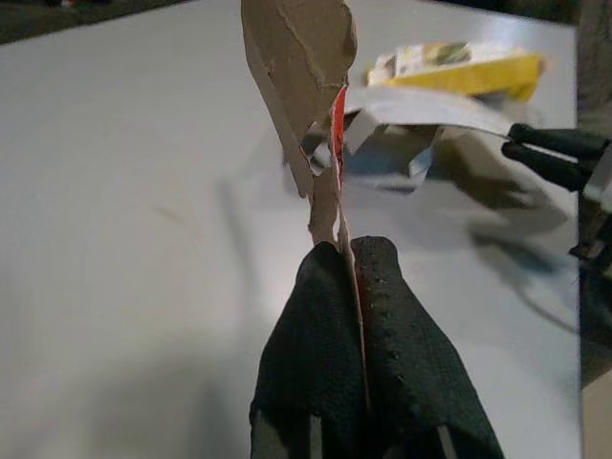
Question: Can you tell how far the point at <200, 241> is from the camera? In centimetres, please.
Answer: 26.7 cm

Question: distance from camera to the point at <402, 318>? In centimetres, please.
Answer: 6.5 cm

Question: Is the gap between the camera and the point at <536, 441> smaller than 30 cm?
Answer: Yep

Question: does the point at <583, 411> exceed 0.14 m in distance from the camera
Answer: Yep

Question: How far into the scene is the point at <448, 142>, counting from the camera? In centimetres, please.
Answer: 38.5 cm

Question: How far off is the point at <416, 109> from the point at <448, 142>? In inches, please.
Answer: 3.7 in

